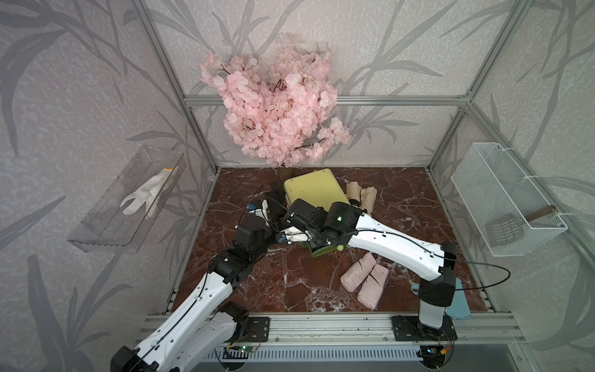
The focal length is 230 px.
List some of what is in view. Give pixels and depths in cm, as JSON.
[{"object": "pink cherry blossom tree", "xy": [283, 108], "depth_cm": 71.5}]
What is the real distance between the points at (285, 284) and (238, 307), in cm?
20.5
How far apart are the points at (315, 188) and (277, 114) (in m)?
0.294
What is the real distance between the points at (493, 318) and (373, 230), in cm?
70.0
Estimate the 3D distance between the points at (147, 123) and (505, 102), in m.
1.258
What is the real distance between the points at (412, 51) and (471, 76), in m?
0.277
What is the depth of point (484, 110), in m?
0.901
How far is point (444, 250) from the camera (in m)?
0.451
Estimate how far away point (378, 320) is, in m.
0.782
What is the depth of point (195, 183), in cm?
110.1
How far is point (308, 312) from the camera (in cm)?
79.3
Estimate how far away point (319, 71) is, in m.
0.710
